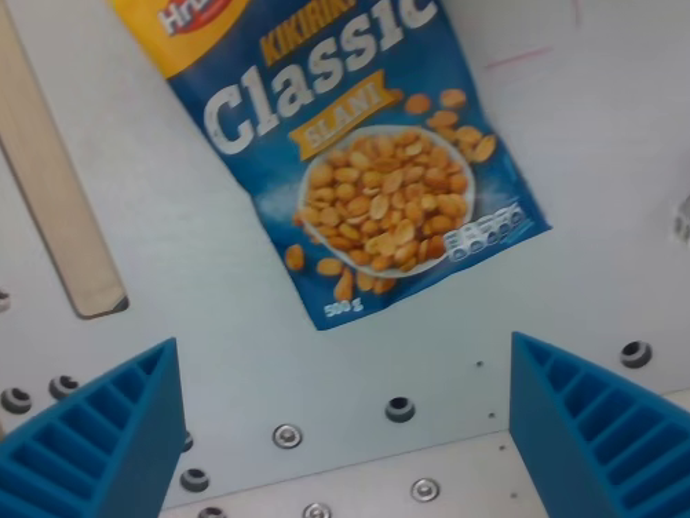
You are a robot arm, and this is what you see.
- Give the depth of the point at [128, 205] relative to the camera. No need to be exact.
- 45 cm
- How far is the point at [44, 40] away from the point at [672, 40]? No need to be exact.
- 31 cm
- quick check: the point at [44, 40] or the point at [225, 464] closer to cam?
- The point at [44, 40]
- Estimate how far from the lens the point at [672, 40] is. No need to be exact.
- 43 cm
